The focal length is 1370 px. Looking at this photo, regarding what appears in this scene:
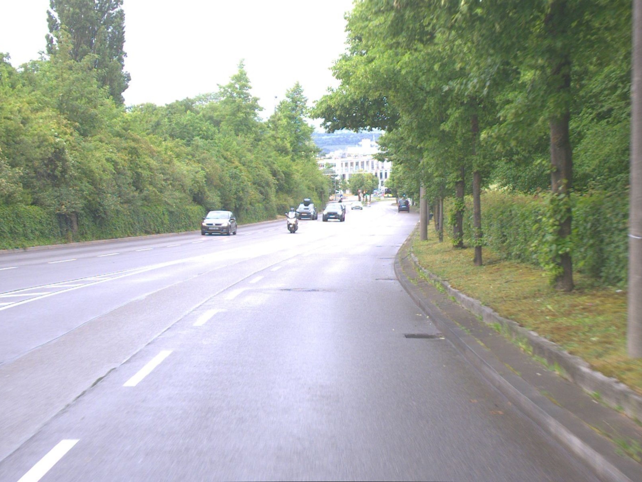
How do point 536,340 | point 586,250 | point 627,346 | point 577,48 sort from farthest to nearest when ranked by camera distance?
point 586,250 → point 577,48 → point 536,340 → point 627,346

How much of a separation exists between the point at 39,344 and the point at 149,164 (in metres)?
57.0

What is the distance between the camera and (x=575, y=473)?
26.7 ft

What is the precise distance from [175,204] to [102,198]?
1853 centimetres

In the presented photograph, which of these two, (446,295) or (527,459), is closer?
(527,459)

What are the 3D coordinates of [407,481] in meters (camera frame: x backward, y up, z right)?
(-7.98, -1.39, 0.50)

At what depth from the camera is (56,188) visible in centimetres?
5458

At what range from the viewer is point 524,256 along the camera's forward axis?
26619 millimetres

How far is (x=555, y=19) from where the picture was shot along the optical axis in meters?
17.5

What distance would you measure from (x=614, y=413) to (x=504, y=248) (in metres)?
21.5

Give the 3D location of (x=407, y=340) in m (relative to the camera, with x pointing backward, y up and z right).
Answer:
(-16.92, -1.21, 1.06)

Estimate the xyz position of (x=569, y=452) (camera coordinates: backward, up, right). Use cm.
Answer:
(-884, -135, 160)

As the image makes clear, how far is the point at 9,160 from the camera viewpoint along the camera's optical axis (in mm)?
49227

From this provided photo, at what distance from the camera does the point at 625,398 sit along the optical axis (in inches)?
374

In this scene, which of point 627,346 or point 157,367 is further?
point 157,367

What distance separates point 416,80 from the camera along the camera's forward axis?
26.9 m

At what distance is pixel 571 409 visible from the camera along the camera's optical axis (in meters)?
9.78

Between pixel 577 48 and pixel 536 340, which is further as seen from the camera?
pixel 577 48

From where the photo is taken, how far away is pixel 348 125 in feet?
127

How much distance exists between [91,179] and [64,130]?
2.95 meters

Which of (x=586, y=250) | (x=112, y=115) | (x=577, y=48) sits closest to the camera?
(x=577, y=48)

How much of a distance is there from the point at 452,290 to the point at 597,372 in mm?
12781

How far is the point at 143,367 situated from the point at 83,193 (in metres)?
43.8
